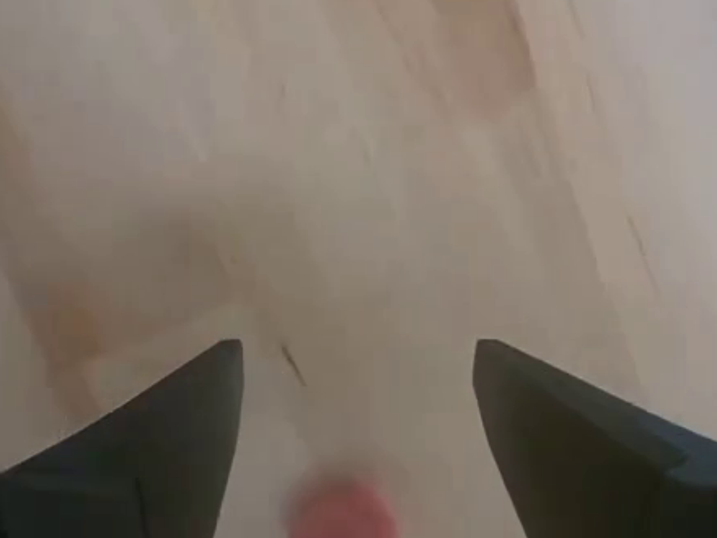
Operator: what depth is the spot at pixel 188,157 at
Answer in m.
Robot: Approx. 0.123 meters.
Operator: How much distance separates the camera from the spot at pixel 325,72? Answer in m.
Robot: Approx. 0.130 meters.
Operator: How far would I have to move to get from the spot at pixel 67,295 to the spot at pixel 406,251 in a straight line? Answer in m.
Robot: Approx. 0.083 meters.
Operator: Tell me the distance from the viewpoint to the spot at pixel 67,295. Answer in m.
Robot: Approx. 0.119 meters.
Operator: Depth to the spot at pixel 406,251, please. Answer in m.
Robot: Approx. 0.137 meters.
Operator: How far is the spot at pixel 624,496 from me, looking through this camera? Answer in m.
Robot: Approx. 0.067 meters.
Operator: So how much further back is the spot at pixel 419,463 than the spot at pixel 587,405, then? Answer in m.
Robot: Approx. 0.063 meters.
